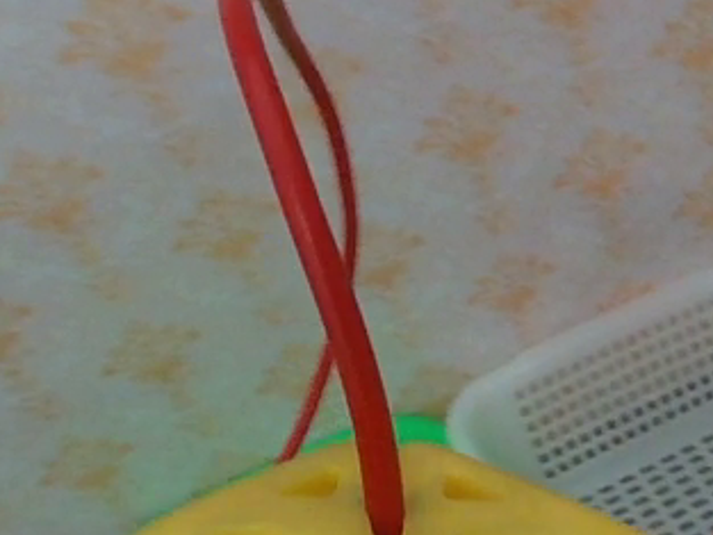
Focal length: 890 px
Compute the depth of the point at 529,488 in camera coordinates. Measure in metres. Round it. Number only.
0.08
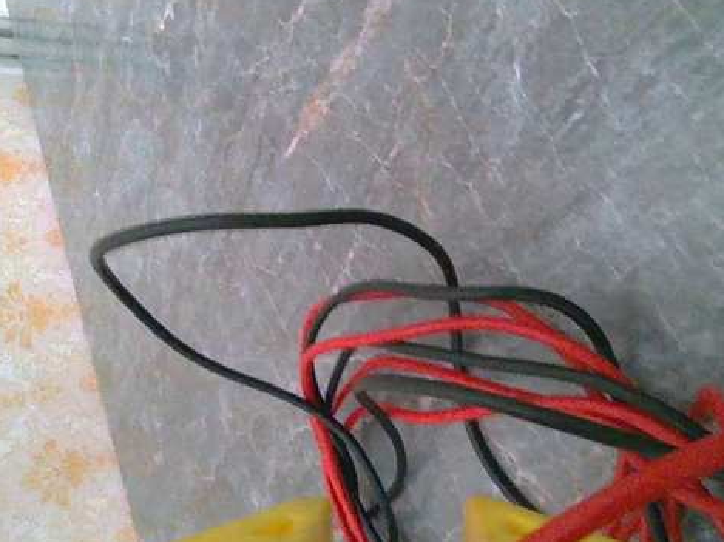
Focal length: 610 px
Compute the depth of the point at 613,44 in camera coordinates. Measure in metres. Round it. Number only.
0.12
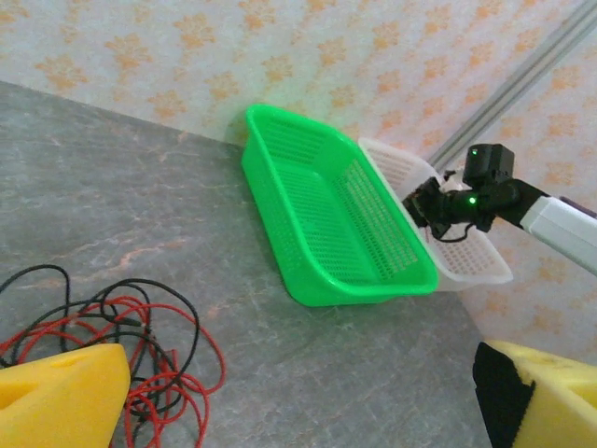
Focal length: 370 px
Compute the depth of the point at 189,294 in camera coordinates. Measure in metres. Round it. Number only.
0.42
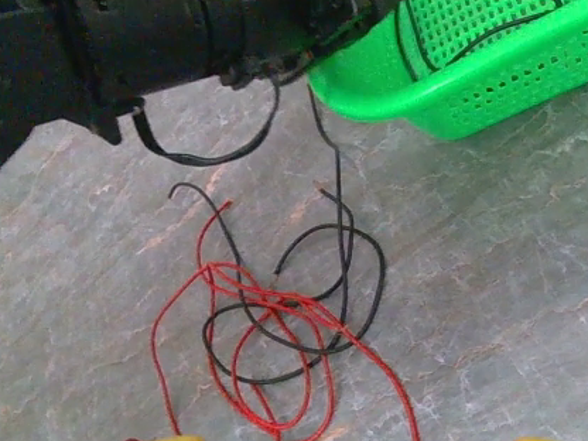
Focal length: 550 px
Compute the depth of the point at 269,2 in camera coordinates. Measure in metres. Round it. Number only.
0.25
